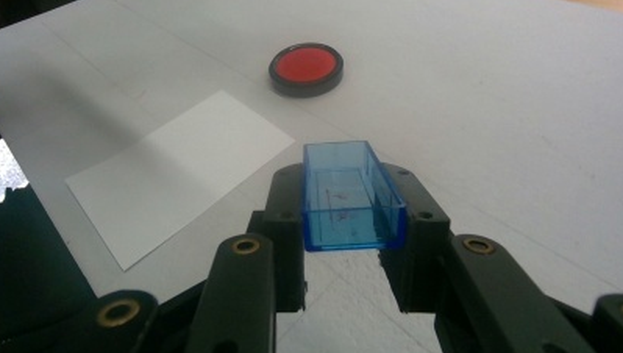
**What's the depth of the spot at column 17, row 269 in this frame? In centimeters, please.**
I'd estimate 22.0 cm.

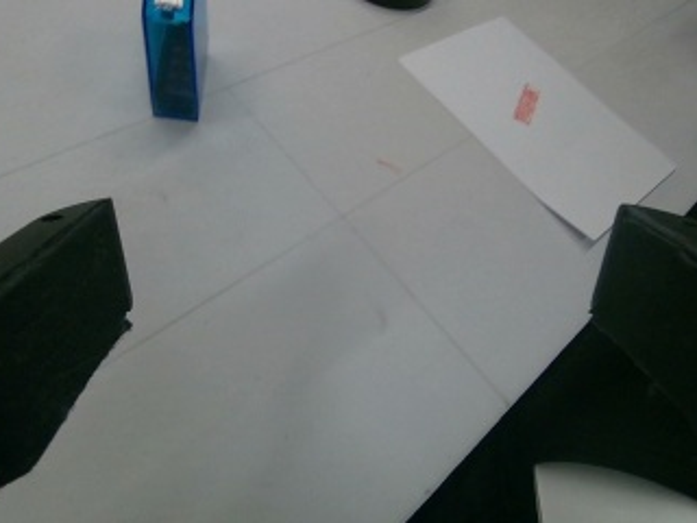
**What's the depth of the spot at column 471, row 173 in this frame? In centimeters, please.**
I'd estimate 25.0 cm.

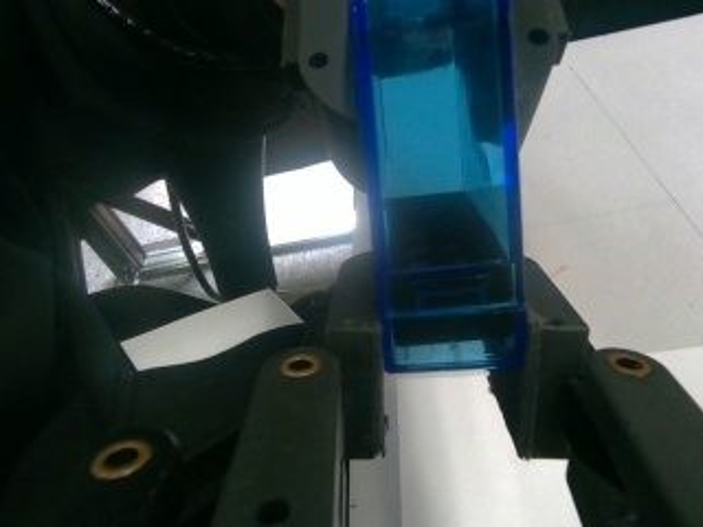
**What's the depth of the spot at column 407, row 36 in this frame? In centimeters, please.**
I'd estimate 7.7 cm.

